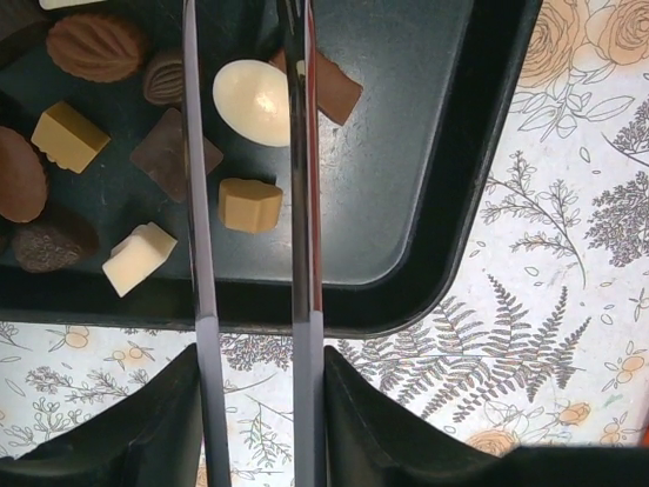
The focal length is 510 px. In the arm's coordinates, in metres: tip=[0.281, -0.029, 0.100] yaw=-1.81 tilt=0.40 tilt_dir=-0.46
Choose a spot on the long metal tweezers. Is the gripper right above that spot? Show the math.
Long metal tweezers: at (196, 165)
Going straight down, the gripper lands at: (246, 234)
Gap right in the picture ~ -0.017 m
Gap up in the picture ~ 0.050 m
Picture right, in the arm's axes = (cos(yaw), sin(yaw)) = (cos(-1.81), sin(-1.81)) = (-0.237, -0.972)
Picture up, in the arm's axes = (-sin(yaw), cos(yaw)) = (0.972, -0.237)
Move = gap right * picture right + gap up * picture up = -0.017 * (-0.237, -0.972) + 0.050 * (0.972, -0.237) = (0.053, 0.005) m
Goal = tip + move = (0.281, -0.029) + (0.053, 0.005) = (0.334, -0.024) m
Length of the move = sqrt(0.053**2 + 0.005**2) = 0.053 m
Lined up (within 0.02 m)? 0.053 >= 0.02, so no
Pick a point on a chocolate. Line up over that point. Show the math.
Chocolate: at (96, 44)
Going straight down, the gripper lands at: (246, 234)
Gap right in the picture ~ -0.052 m
Gap up in the picture ~ 0.080 m
Picture right, in the arm's axes = (cos(yaw), sin(yaw)) = (cos(-1.81), sin(-1.81)) = (-0.237, -0.972)
Picture up, in the arm's axes = (-sin(yaw), cos(yaw)) = (0.972, -0.237)
Move = gap right * picture right + gap up * picture up = -0.052 * (-0.237, -0.972) + 0.080 * (0.972, -0.237) = (0.090, 0.032) m
Goal = tip + move = (0.281, -0.029) + (0.090, 0.032) = (0.371, 0.003) m
Length of the move = sqrt(0.090**2 + 0.032**2) = 0.096 m
Lined up already (within 0.02 m)? 0.096 >= 0.02, so no
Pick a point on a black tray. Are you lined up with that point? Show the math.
Black tray: at (432, 53)
Going straight down, the gripper lands at: (246, 234)
Gap right in the picture ~ 0.075 m
Gap up in the picture ~ 0.076 m
Picture right, in the arm's axes = (cos(yaw), sin(yaw)) = (cos(-1.81), sin(-1.81)) = (-0.237, -0.972)
Picture up, in the arm's axes = (-sin(yaw), cos(yaw)) = (0.972, -0.237)
Move = gap right * picture right + gap up * picture up = 0.075 * (-0.237, -0.972) + 0.076 * (0.972, -0.237) = (0.056, -0.091) m
Goal = tip + move = (0.281, -0.029) + (0.056, -0.091) = (0.337, -0.120) m
Length of the move = sqrt(0.056**2 + (-0.091)**2) = 0.107 m
Lined up (within 0.02 m)? 0.107 >= 0.02, so no
